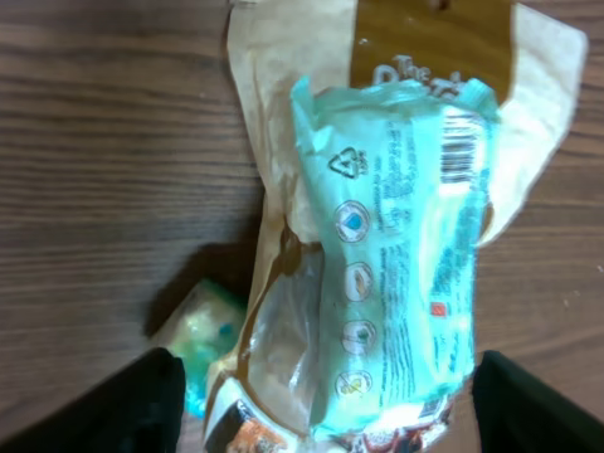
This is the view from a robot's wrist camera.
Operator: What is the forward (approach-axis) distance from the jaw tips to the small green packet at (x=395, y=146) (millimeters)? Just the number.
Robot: 54
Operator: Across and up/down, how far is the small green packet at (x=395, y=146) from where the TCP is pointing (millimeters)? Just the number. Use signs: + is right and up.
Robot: (+24, +39)
